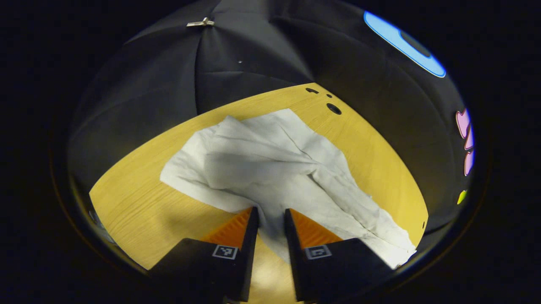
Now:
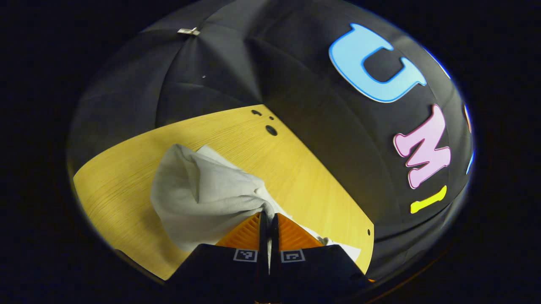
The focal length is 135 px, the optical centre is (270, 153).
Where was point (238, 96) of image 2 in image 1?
[285, 77]
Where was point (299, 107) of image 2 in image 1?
[356, 81]
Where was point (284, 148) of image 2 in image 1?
[352, 128]
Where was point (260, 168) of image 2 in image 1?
[335, 150]
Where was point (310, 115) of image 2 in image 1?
[371, 90]
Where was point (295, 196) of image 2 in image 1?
[374, 183]
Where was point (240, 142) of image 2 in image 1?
[306, 120]
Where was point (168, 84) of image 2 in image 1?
[205, 75]
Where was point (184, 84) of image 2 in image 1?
[222, 73]
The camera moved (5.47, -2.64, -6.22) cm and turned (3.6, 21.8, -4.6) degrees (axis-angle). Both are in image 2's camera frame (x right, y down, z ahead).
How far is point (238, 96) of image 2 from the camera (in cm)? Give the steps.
Match in image 1: (285, 77)
Lens distortion: too large to triangulate
Estimated depth ≈ 54.2 cm
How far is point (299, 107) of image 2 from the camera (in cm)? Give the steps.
Match in image 1: (356, 81)
Lens distortion: too large to triangulate
Estimated depth ≈ 48.1 cm
